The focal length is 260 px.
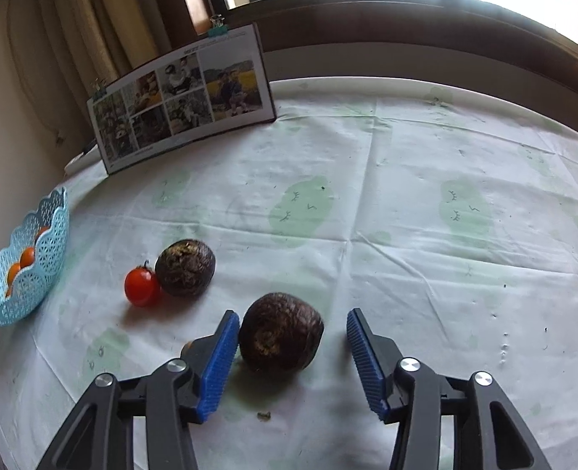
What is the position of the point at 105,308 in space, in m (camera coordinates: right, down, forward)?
(-0.146, 0.056, 0.162)

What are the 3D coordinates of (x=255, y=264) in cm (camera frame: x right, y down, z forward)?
(-2.1, 1.8, 16.2)

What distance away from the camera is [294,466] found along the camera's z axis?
0.079m

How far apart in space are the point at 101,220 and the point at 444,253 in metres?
0.344

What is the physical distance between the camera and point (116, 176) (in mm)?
332

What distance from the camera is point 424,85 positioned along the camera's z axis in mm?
285

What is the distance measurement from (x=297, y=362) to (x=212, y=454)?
0.220 feet

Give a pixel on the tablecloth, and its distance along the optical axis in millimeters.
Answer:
[421, 224], 155 millimeters

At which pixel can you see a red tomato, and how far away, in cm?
(141,286), 14.6 cm

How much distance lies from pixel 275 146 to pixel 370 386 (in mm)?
239

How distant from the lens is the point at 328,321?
4.96 inches

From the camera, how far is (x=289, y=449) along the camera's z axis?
0.086 m

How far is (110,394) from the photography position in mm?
53

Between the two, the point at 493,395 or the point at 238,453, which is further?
the point at 238,453

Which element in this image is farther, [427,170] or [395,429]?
[427,170]

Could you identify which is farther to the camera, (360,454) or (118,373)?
(118,373)

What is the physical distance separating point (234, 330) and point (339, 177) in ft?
0.474

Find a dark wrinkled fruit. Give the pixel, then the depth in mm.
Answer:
(281, 338), 103 mm

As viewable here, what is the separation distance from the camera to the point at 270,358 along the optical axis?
0.101 metres

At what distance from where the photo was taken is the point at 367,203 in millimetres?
177
